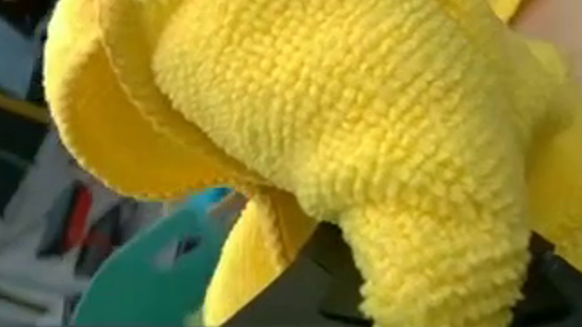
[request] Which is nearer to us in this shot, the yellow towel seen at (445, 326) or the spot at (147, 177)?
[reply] the yellow towel seen at (445, 326)
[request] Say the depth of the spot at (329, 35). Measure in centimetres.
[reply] 7.8 centimetres
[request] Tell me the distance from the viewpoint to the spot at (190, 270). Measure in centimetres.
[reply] 52.4 centimetres
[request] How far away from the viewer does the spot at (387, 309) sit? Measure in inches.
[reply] 2.6 inches
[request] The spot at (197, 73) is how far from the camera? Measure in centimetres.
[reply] 8.7 centimetres
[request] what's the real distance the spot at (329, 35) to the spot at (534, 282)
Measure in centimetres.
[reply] 4.0 centimetres
